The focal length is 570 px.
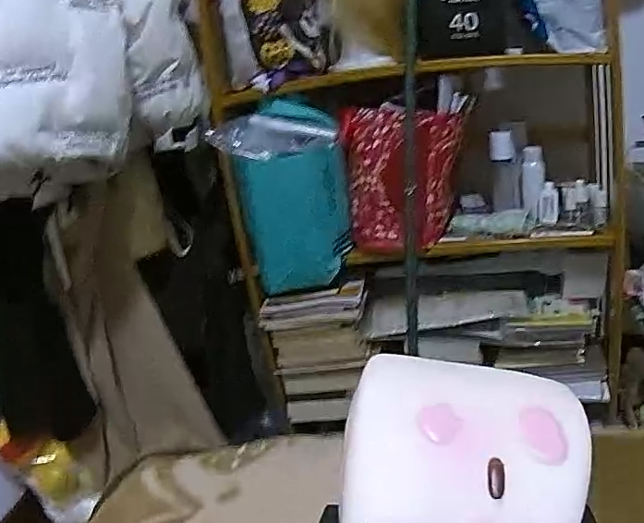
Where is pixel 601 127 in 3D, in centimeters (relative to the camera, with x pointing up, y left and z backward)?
(28.6, -52.9, -100.9)

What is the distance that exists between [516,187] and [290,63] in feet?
1.567

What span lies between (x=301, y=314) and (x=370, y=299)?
0.459 feet

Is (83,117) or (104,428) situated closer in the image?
(83,117)

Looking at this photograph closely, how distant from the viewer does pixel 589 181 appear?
43.29 inches

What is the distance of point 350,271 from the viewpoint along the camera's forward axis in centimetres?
108.1

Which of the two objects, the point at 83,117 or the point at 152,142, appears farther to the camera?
the point at 152,142

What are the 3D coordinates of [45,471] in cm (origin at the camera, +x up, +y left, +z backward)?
(-37.6, 57.5, -99.3)

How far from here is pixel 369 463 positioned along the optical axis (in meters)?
0.092

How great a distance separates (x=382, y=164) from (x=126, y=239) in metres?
0.483

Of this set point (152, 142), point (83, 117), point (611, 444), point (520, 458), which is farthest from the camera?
point (152, 142)

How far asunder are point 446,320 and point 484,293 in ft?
0.300

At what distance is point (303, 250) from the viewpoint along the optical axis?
3.298 ft

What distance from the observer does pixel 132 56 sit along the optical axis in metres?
0.836

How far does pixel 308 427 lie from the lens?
1.159 m

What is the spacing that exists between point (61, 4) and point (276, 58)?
400 millimetres

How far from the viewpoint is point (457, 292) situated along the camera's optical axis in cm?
107.2

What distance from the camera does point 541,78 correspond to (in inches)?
43.86

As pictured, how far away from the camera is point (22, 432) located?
0.943 m

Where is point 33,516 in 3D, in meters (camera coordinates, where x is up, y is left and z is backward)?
(-0.531, 0.706, -1.113)

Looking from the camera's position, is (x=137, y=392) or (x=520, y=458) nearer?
(x=520, y=458)

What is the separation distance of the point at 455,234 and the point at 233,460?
0.630m

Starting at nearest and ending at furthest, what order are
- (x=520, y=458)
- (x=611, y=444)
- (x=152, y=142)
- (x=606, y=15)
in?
(x=520, y=458), (x=611, y=444), (x=606, y=15), (x=152, y=142)
